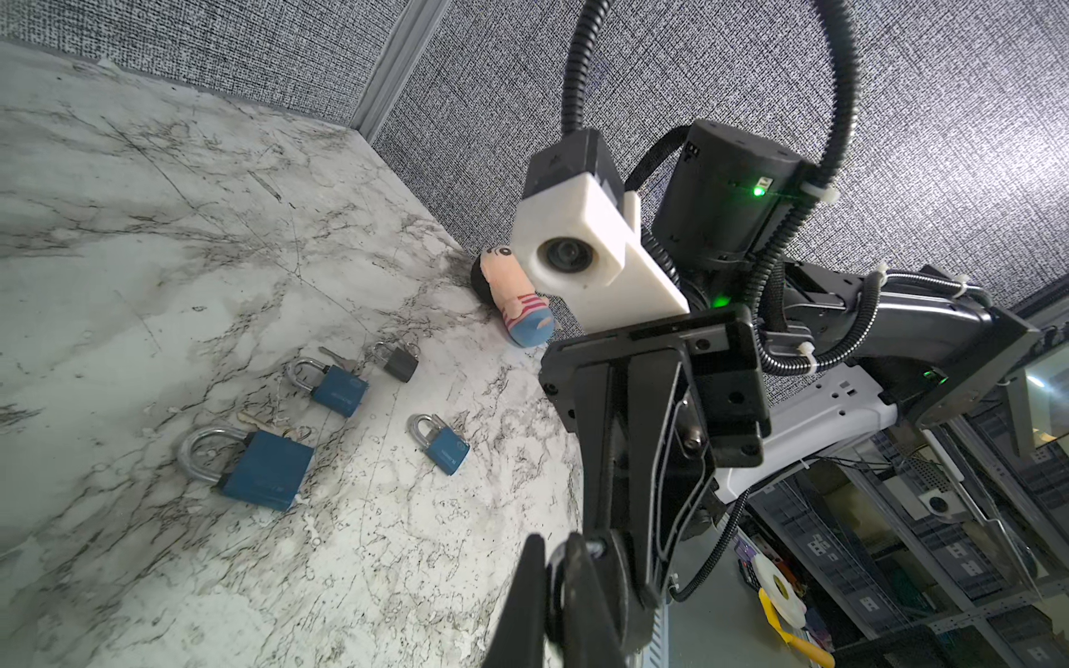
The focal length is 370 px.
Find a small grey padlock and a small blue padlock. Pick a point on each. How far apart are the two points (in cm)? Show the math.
Small grey padlock: pixel (398, 360), depth ≈ 40.3 cm
Small blue padlock: pixel (447, 448), depth ≈ 37.1 cm
Difference in the image plane ≈ 10.1 cm
Depth difference = 40.3 - 37.1 = 3.2 cm
Distance = √(difference in the image plane² + depth difference²) = √(10.1² + 3.2²) = 10.6 cm
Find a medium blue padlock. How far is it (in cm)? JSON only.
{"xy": [339, 393], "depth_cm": 32.4}
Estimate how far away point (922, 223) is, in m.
0.578
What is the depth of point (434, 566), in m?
0.305
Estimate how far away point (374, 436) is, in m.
0.339
